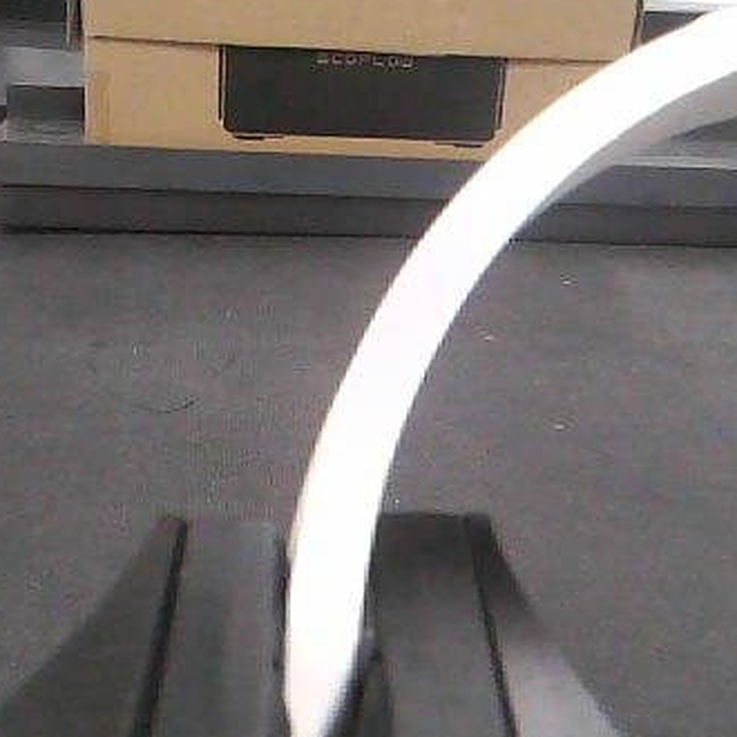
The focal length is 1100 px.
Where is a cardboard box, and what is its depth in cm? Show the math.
Position in the image: (275, 16)
Opposite edges: (83, 6), (634, 35)
Apparent size = sqrt((634 - 83)^2 + (35 - 6)^2) = 552 px
Actual size: about 46.6 cm
Depth = focal length * actual size / apparent size = 1100 * 46.6 / 552 = 92.9 cm
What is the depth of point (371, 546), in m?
0.10
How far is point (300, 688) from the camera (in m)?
0.09
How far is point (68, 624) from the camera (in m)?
0.56
